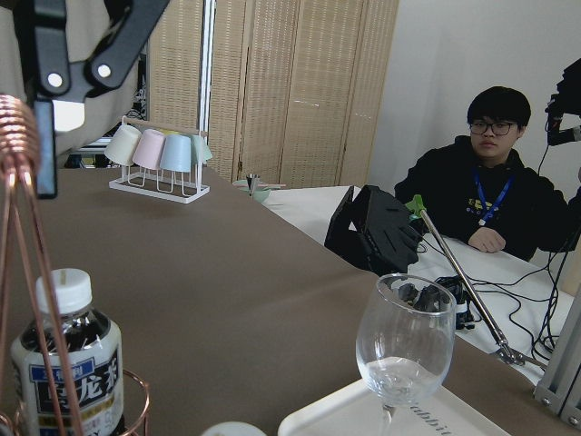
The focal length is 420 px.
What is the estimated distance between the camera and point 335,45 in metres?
2.206

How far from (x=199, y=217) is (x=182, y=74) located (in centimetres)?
103.3

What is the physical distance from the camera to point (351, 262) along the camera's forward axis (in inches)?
35.32

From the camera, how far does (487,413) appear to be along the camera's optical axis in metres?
0.488

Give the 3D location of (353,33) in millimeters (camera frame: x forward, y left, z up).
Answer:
(2236, -330, 978)

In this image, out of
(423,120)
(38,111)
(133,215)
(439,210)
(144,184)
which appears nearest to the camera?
(38,111)

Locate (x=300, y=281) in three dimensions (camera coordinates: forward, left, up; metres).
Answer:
(0.746, -0.017, -0.115)

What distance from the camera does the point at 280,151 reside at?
225.6cm

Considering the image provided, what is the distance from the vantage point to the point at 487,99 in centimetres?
146.8

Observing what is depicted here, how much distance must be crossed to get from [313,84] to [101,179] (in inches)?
54.09

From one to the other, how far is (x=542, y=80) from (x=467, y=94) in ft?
1.468

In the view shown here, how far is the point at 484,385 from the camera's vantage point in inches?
20.99

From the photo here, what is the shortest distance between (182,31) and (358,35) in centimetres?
98.8

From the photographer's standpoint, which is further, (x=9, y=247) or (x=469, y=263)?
(x=469, y=263)

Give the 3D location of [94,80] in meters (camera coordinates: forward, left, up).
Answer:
(0.171, 0.080, 0.055)

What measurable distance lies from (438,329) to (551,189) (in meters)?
1.413

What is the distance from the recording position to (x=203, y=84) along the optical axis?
1308 millimetres

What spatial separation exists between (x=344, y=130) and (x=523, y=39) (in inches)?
43.49

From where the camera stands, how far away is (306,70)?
7.094 ft

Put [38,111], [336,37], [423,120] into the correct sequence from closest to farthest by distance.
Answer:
[38,111]
[336,37]
[423,120]

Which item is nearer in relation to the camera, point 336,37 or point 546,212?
point 546,212

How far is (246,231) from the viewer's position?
93.4 cm

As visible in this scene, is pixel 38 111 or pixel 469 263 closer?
pixel 38 111
